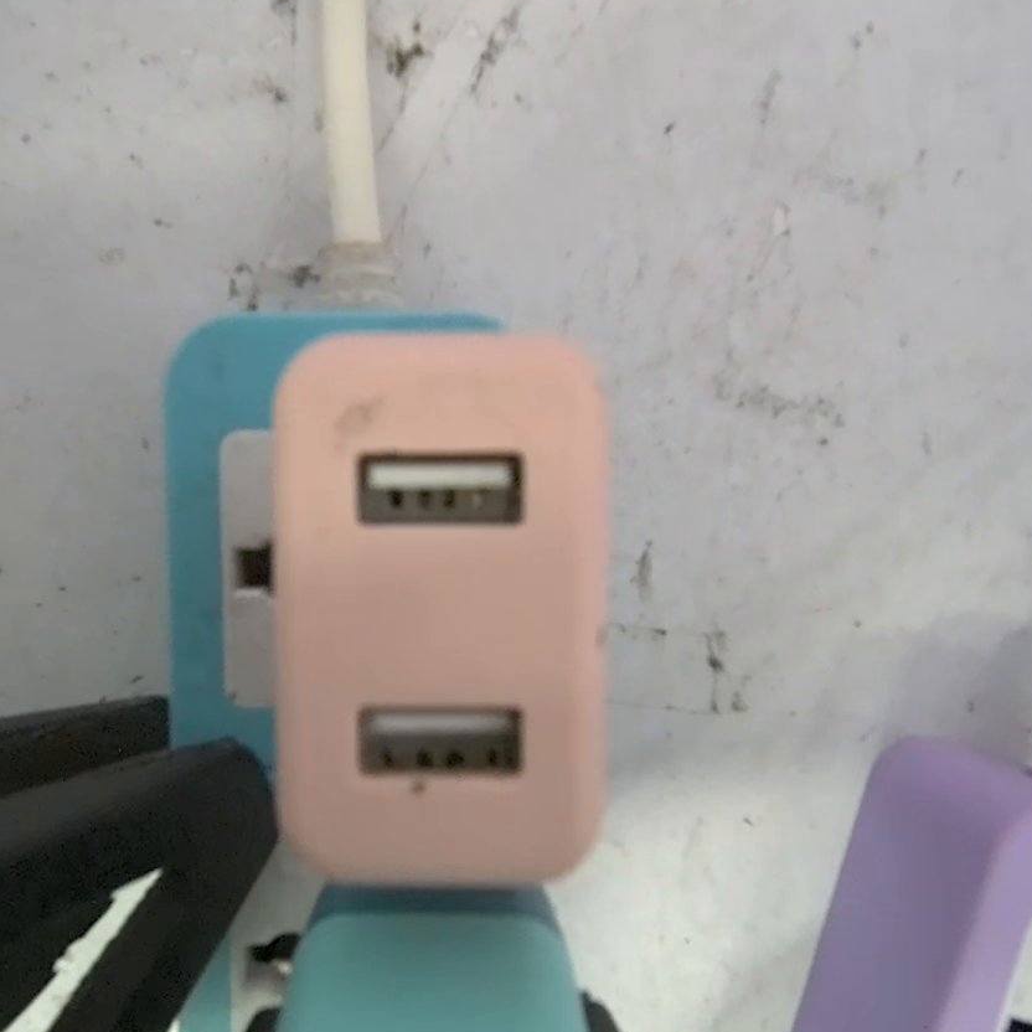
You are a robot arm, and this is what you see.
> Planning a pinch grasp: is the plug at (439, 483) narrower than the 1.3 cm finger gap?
no
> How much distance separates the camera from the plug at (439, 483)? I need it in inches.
2.5 in
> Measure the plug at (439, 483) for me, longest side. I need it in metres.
0.039 m
